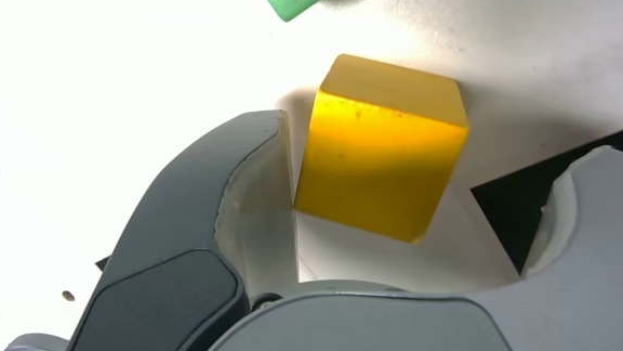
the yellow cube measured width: 3.9 cm
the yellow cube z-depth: 11.1 cm
